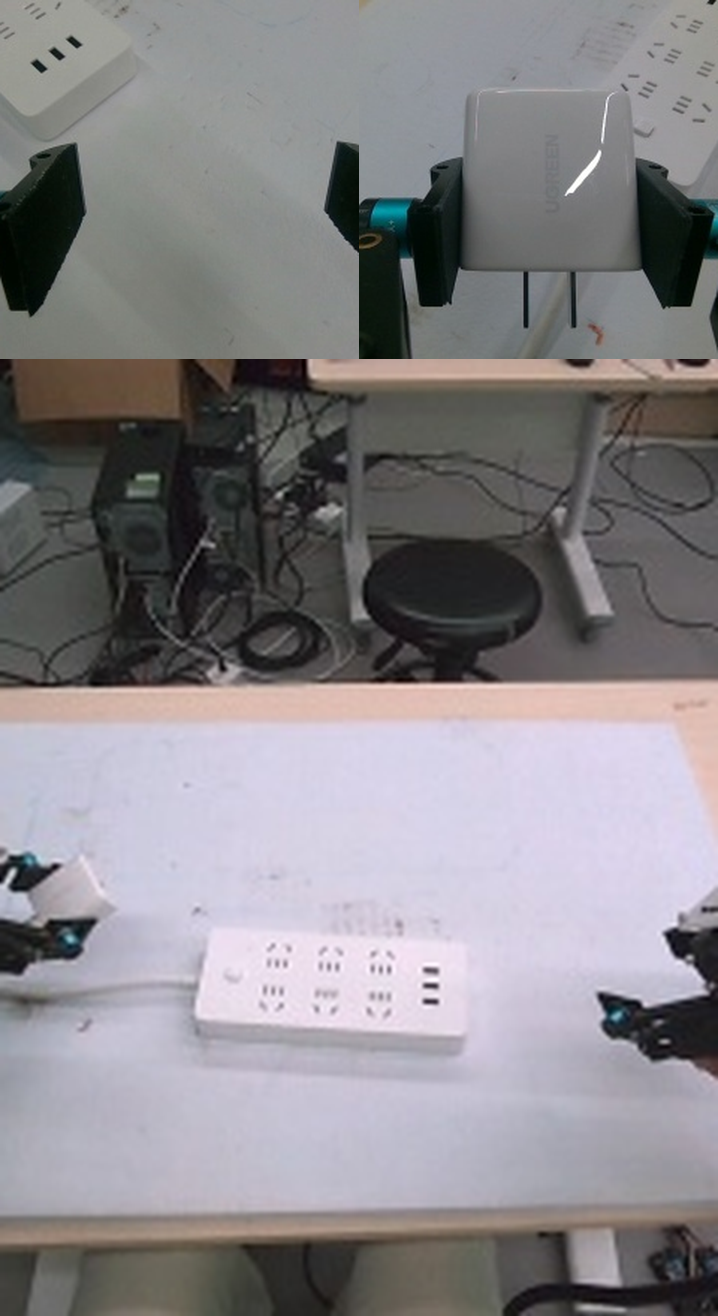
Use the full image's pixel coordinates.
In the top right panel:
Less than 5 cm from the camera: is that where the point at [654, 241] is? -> no
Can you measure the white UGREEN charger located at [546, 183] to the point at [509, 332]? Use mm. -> roughly 123 mm
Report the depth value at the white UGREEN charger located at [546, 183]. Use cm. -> roughly 9.5 cm
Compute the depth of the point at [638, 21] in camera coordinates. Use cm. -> roughly 32.0 cm
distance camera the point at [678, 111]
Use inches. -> roughly 8.8 in
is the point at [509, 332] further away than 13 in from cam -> no
